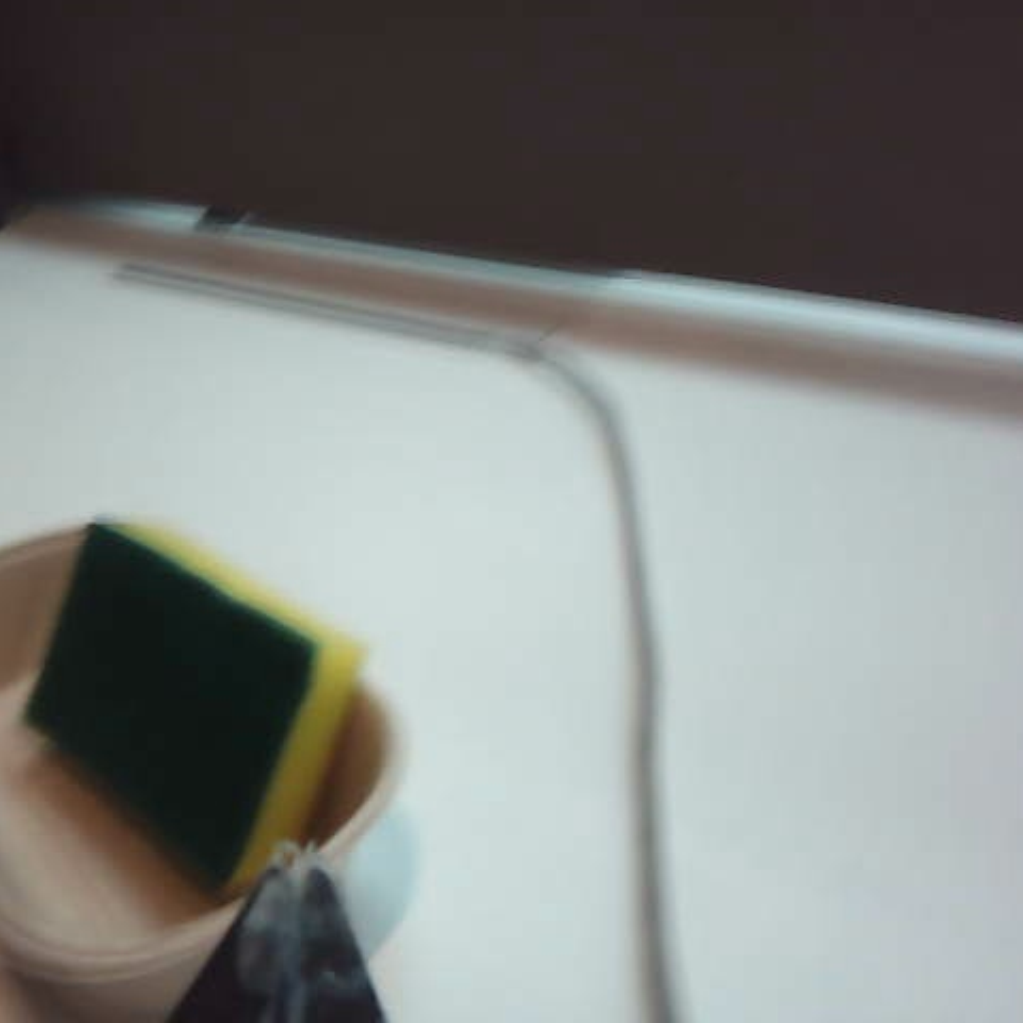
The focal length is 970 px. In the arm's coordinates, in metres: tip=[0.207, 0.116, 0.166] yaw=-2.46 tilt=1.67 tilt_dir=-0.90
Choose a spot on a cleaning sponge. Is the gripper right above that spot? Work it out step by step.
Cleaning sponge: at (192, 695)
Where the gripper would land: below the image
Error right in the image ≈ -0.054 m
Error up in the image ≈ 0.159 m
Image right, in the arm's axes = (cos(yaw), sin(yaw)) = (cos(-2.46), sin(-2.46)) = (-0.777, -0.630)
Image up, in the arm's axes = (-sin(yaw), cos(yaw)) = (0.630, -0.777)
Move = error right × image right + error up × image up = -0.054 × (-0.777, -0.630) + 0.159 × (0.630, -0.777) = (0.142, -0.090) m
Goal = tip + move = (0.207, 0.116) + (0.142, -0.090) = (0.349, 0.026) m
Distance to move = √(0.142² + (-0.090)²) = 0.168 m
Lined up (within 0.02 m)? 0.168 ≥ 0.02, so no
